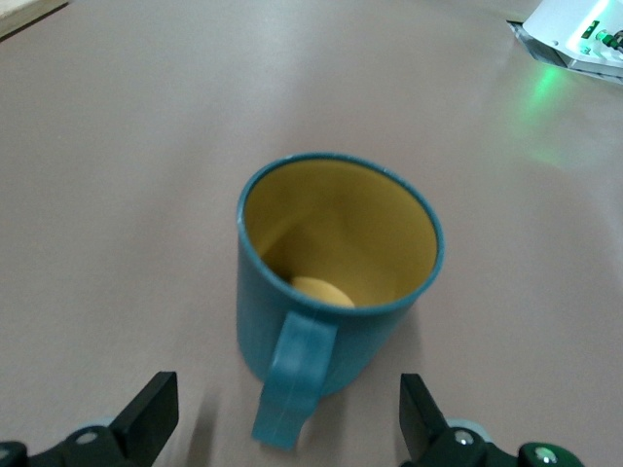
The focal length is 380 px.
<question>Give the depth of the spot at x=263, y=370 relative to the camera. In m, please. Number only.</question>
<answer>0.178</answer>
<question>Depth-wise, the cup at x=336, y=253 or the spot at x=247, y=82: which comes first?</question>
<answer>cup at x=336, y=253</answer>
<question>The spot at x=467, y=372 is how far from the camera (m)? Number only.</question>
<answer>0.218</answer>
<question>Depth reading at the spot at x=522, y=173 (m)? Number only.</question>
<answer>0.374</answer>
<question>Quick one: depth of the spot at x=300, y=262 (m)? Number only.</question>
<answer>0.222</answer>
<question>From this vantage point, how far off is the spot at x=519, y=39 (m)? Number only.</question>
<answer>0.685</answer>
<question>What is the depth value of the spot at x=241, y=77 (m)? Number only.</question>
<answer>0.396</answer>
<question>Report the point-to-point distance between the spot at x=263, y=370 and the cup at x=336, y=253. In m, please. Number only.</question>
<answer>0.075</answer>
